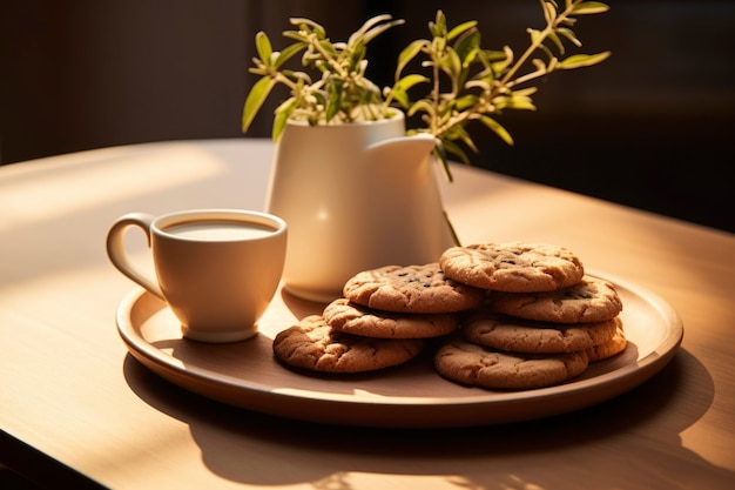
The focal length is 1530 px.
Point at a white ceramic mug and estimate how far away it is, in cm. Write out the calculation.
Pixel: (208, 266)
Opposite edges: (107, 240), (276, 284)
Size in the image = √((276 − 107)² + (284 − 240)²) = 175 px
Physical size ≈ 9.8 cm
Distance = focal length × physical size / size in the image = 1530 × 9.8 / 175 = 85.7 cm
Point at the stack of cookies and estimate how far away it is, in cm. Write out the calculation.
Pixel: (467, 320)
Opposite edges: (274, 341), (619, 309)
Size in the image = √((619 − 274)² + (341 − 309)²) = 346 px
Physical size ≈ 18.4 cm
Distance = focal length × physical size / size in the image = 1530 × 18.4 / 346 = 81.4 cm
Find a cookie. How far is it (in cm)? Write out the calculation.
Pixel: (537, 334)
Opposite edges: (463, 331), (612, 336)
Size in the image = √((612 − 463)² + (336 − 331)²) = 149 px
Physical size ≈ 7.8 cm
Distance = focal length × physical size / size in the image = 1530 × 7.8 / 149 = 80.1 cm
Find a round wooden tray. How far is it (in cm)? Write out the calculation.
Pixel: (381, 387)
Opposite edges: (132, 354), (653, 373)
Size in the image = √((653 − 132)² + (373 − 354)²) = 521 px
Physical size ≈ 27.4 cm
Distance = focal length × physical size / size in the image = 1530 × 27.4 / 521 = 80.5 cm
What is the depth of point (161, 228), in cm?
87.4
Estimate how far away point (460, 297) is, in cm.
80.8
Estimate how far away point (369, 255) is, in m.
0.935
